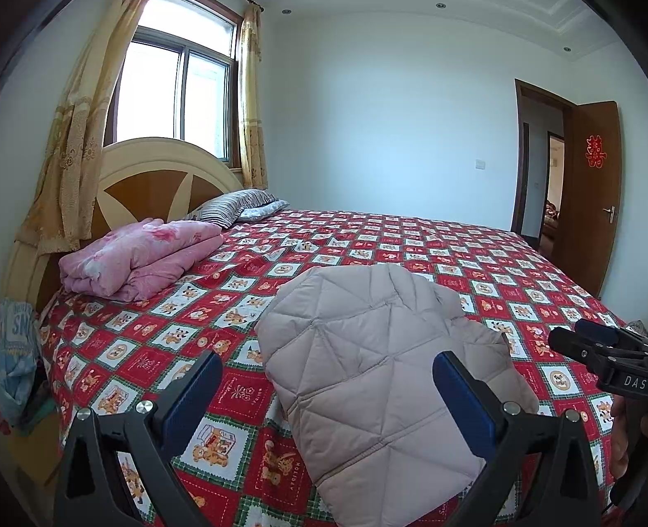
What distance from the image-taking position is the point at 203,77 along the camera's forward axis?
1373mm

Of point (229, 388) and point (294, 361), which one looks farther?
point (229, 388)

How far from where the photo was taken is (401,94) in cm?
195.1

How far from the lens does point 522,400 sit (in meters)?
0.195

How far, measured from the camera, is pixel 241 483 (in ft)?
0.607

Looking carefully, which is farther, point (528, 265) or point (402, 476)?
point (528, 265)

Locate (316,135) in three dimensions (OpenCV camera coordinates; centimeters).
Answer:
(-7.7, -126.6, 228.4)

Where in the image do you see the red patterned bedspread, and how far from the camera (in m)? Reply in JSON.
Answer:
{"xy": [448, 251], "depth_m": 0.906}

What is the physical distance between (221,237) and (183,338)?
645 millimetres

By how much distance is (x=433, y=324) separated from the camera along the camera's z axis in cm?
28.9

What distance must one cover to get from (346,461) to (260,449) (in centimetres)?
12.7

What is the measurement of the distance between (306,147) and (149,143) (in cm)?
164.3

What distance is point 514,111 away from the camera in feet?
5.415

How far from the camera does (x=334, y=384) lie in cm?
23.7

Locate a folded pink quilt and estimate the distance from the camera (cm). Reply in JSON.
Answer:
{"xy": [139, 259], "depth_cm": 56.7}

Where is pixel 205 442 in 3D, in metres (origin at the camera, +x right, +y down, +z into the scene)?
(-0.147, 0.215, 0.227)

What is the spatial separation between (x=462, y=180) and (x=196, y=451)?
261.0 cm

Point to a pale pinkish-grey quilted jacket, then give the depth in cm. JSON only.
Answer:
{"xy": [365, 346], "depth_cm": 27.0}

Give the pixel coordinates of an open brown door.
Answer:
[588, 193]

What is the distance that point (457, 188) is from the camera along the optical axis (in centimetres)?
214.1

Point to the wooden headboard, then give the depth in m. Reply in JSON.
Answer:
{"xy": [159, 177], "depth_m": 1.099}

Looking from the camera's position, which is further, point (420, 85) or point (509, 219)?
point (509, 219)
